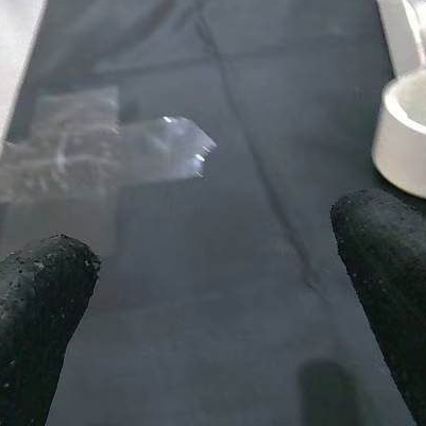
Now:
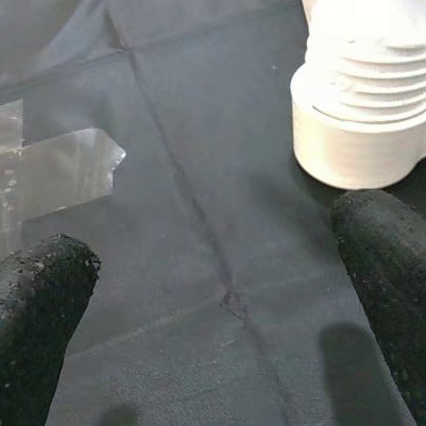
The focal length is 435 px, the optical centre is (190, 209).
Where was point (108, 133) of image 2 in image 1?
[198, 124]
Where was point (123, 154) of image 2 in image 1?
[213, 144]
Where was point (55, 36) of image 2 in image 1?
[150, 37]
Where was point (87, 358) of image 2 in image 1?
[175, 307]
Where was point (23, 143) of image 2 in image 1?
[119, 123]
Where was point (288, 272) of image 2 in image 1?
hidden
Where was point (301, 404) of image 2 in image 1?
[370, 369]
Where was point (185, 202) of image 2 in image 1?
[268, 190]
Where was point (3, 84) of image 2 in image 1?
[101, 71]
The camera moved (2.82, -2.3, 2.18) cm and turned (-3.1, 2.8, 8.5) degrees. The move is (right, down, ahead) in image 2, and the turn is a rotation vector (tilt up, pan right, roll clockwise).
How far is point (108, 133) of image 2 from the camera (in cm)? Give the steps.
Same point in image 1: (198, 124)
Lens distortion: small
With the camera's turn undone = (198, 124) rotated by (3.1, -2.8, -8.5) degrees = (162, 101)
Parallax in x = 162 − 108 = 54 px
Pixels from centre = 162 − 190 = -28 px
Depth = (focal length × move right − pixels from centre × move ahead) ÷ parallax = (435 × 2.82 − (-28) × 2.18) ÷ 54 = (1226.7 − (-61.04)) ÷ 54 = 1287.74 ÷ 54 = 23.8 cm
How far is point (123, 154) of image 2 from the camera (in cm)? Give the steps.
Same point in image 1: (213, 144)
Lens distortion: small
With the camera's turn undone = (213, 144) rotated by (3.1, -2.8, -8.5) degrees = (180, 119)
Parallax in x = 180 − 123 = 57 px
Pixels from centre = 180 − 190 = -10 px
Depth = (focal length × move right − pixels from centre × move ahead) ÷ parallax = (435 × 2.82 − (-10) × 2.18) ÷ 57 = (1226.7 − (-21.8)) ÷ 57 = 1248.5 ÷ 57 = 21.9 cm
